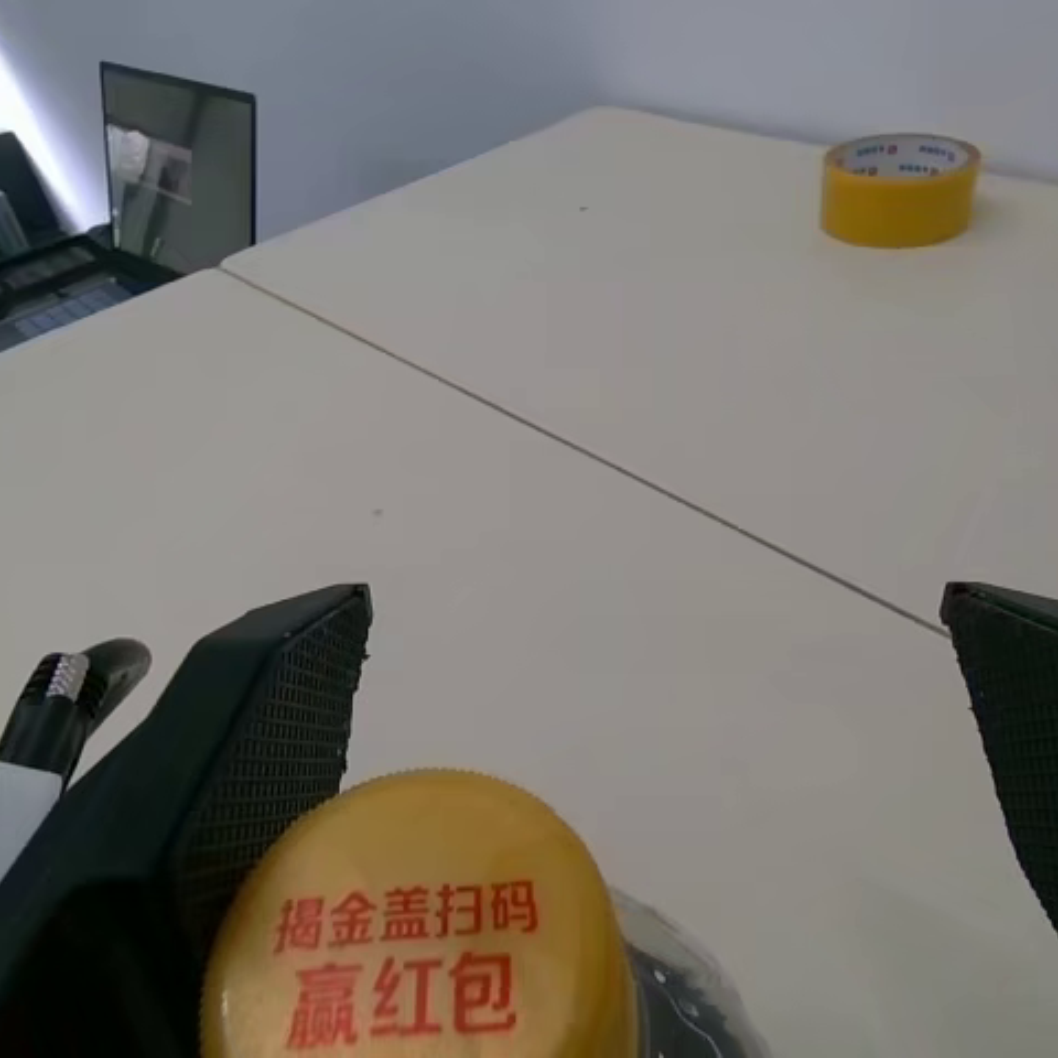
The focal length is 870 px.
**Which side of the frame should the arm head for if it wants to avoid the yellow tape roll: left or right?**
left

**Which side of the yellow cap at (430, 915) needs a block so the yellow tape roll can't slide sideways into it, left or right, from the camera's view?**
right

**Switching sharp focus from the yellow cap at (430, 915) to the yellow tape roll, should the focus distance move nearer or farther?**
farther

